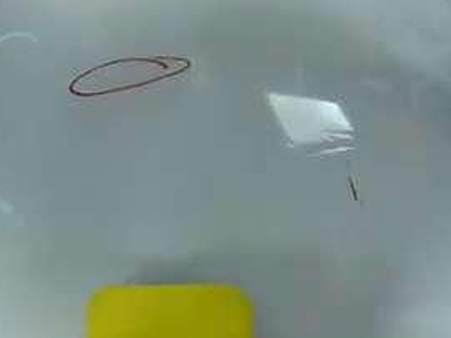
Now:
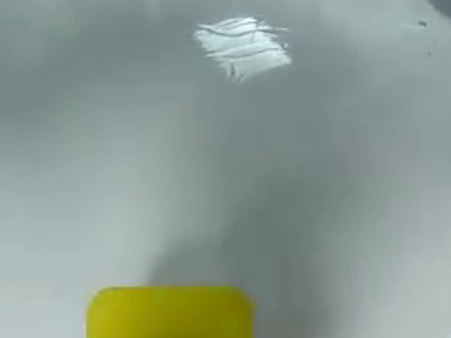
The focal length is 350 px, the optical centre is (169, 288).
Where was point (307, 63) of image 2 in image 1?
out of view
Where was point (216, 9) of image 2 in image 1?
out of view
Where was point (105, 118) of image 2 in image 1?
out of view
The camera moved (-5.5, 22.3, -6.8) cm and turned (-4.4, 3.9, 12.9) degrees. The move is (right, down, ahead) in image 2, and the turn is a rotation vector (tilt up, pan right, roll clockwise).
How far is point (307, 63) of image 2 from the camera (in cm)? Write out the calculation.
Match in image 1: out of view, so can't triangulate
Estimated depth ≈ 19.1 cm
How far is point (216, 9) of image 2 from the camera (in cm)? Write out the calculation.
Match in image 1: out of view, so can't triangulate
Estimated depth ≈ 19.3 cm
